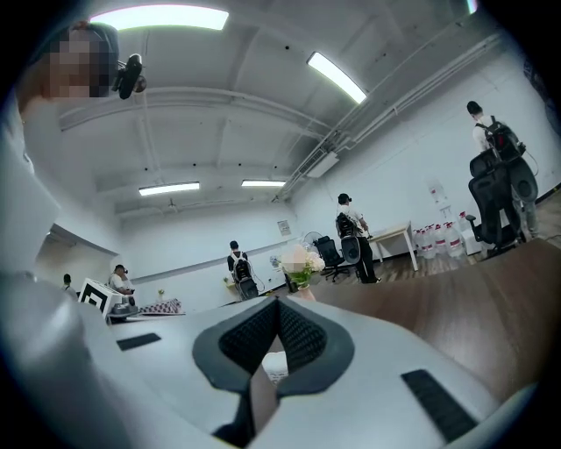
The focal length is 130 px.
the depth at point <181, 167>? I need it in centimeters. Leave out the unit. 223.5
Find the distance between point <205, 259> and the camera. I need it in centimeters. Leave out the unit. 314.0
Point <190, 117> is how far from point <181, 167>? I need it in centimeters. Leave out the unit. 111.1
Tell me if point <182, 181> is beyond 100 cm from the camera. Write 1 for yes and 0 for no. 1
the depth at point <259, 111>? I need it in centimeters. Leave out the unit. 183.3
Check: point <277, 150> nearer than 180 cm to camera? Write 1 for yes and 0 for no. 0
